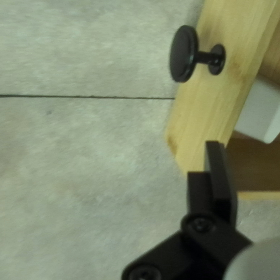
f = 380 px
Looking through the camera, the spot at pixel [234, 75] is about 188 millimeters away.
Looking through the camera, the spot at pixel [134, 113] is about 267 millimeters away.
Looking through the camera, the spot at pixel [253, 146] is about 287 millimeters away.
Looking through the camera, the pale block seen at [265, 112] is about 265 millimeters away.
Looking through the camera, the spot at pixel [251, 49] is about 175 millimeters away.
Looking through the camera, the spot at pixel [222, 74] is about 199 millimeters away.
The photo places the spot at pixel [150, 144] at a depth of 288 millimeters.
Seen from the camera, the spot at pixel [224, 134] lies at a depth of 199 millimeters.
